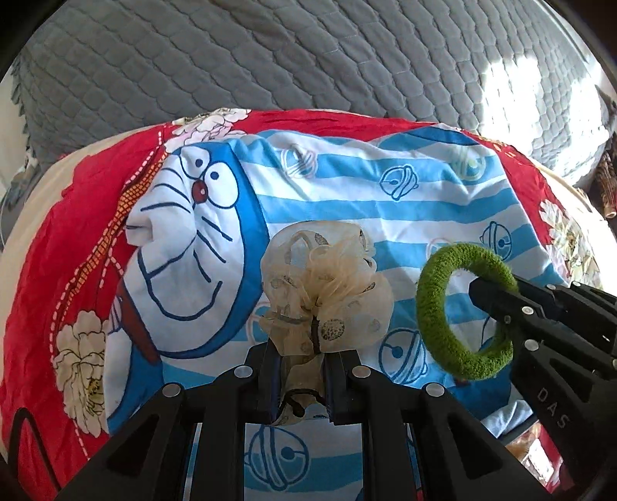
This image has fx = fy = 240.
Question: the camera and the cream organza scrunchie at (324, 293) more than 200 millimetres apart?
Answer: No.

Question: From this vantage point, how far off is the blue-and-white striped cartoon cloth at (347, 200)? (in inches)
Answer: Approximately 7.4 inches.

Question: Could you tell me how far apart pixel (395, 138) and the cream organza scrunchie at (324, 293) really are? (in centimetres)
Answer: Approximately 17.2 centimetres.

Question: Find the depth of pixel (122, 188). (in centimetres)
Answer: Approximately 17.9 centimetres.

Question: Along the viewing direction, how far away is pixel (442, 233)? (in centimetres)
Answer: Approximately 17.9 centimetres.

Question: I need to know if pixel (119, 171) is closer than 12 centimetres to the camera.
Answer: No.

